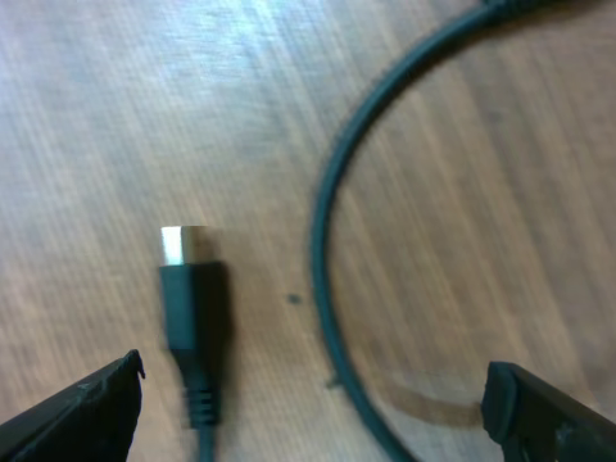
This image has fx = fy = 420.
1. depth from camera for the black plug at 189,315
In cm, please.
Around 10.4 cm.
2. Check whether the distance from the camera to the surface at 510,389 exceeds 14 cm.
No.
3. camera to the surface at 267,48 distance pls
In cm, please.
About 11.8 cm.
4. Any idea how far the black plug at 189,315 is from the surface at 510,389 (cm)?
Straight line: 7.5 cm.
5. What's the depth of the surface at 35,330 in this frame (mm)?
The depth is 122 mm.
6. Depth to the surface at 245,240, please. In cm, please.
It's about 11.9 cm away.
